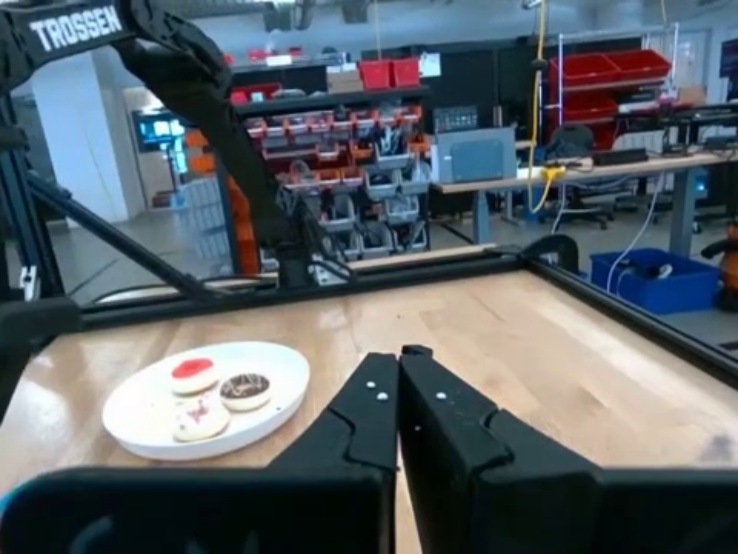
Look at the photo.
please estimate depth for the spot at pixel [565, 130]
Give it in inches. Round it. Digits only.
136
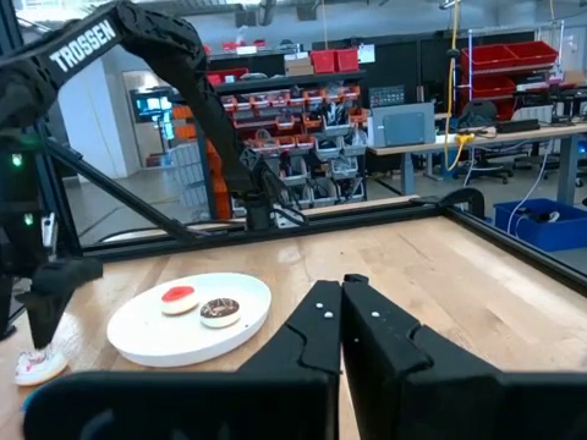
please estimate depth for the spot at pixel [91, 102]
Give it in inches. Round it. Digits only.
171
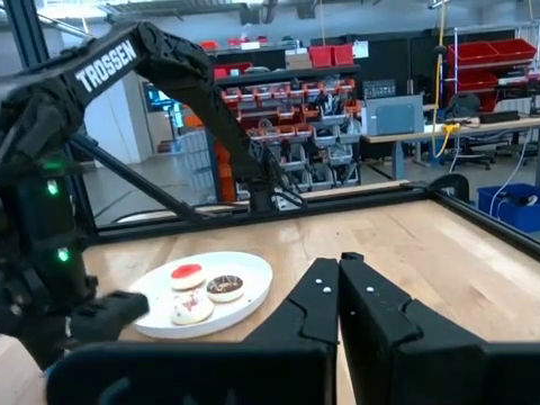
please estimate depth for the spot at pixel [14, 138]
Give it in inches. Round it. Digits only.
11
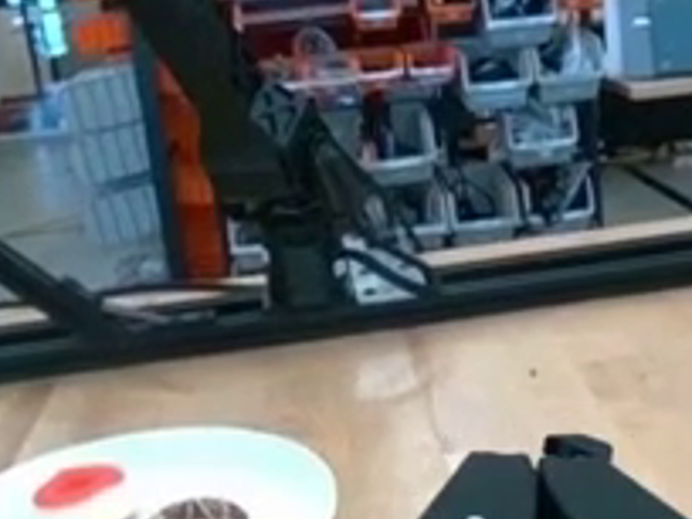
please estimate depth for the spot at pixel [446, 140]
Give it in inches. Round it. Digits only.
85
